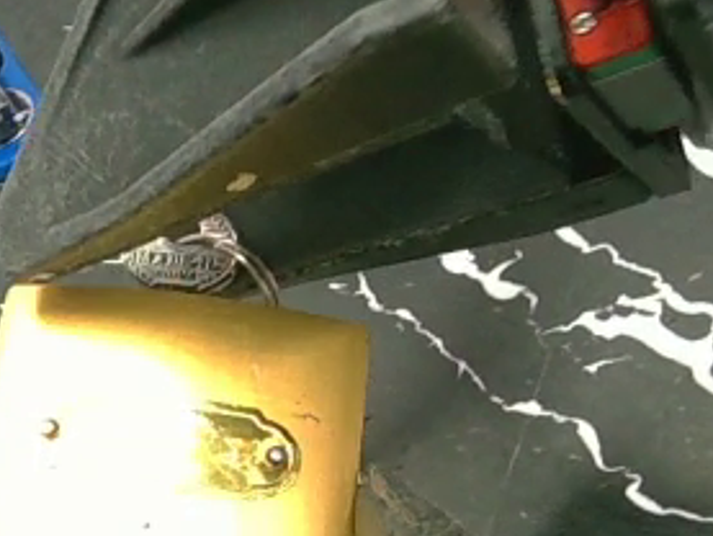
How much distance separates the camera from pixel 14,70, in cm?
Answer: 36.9 centimetres
I'd like to know how much farther pixel 492,529 is than pixel 436,171 from where the camera is. I need it in cm.
Answer: 10.1 centimetres
nearer the camera? pixel 91,70 or pixel 330,261
Answer: pixel 91,70
How far is pixel 688,392 located from pixel 492,529, in cm?
Answer: 6.1 centimetres
Give the depth of pixel 688,392 relative to the camera. I need it in cm.
Answer: 27.3 centimetres
Give me the depth of pixel 16,423. I need it in cm.
Answer: 13.6 centimetres
Q: distance between pixel 436,171 and pixel 330,261, in cm?
Answer: 2.2 centimetres
